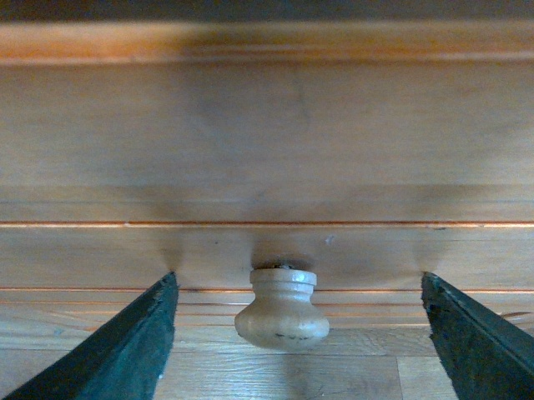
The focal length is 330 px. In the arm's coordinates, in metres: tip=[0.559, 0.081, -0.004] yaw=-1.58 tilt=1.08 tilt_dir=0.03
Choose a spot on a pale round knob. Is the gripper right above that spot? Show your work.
Pale round knob: pixel (283, 307)
Spot straight below the gripper: (293, 278)
Offset right in the image ≈ -0.003 m
Offset up in the image ≈ -0.011 m
Image right, in the arm's axes = (cos(yaw), sin(yaw)) = (cos(-1.58), sin(-1.58)) = (-0.009, -1.000)
Image up, in the arm's axes = (-sin(yaw), cos(yaw)) = (1.000, -0.009)
Move = offset right × image right + offset up × image up = -0.003 × (-0.009, -1.000) + (-0.011) × (1.000, -0.009) = (-0.011, 0.003) m
Target = tip + move = (0.559, 0.081) + (-0.011, 0.003) = (0.548, 0.084) m
Length of the move = √((-0.011)² + 0.003²) = 0.011 m
Lined up (within 0.02 m)? 0.011 < 0.02, so yes
